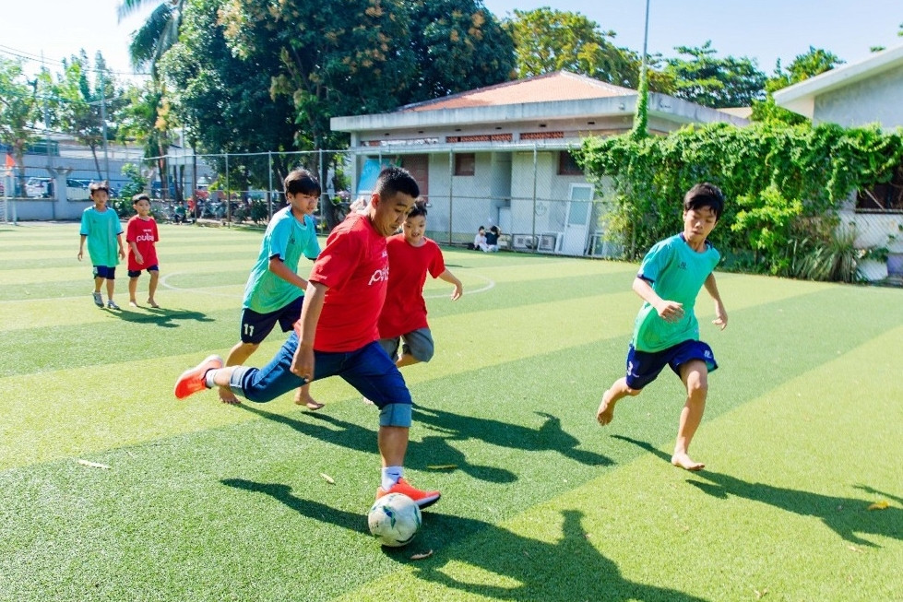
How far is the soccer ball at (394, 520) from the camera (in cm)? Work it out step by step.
Edge pixels: (367, 520), (421, 520)
Physical span ≈ 25.8 cm
Span in pixels = 421 − 367 = 54 px
Focal length ≈ 700 px
Distance from the camera = focal length × physical span / span in pixels = 700 × 25.8 / 54 = 334.4 cm
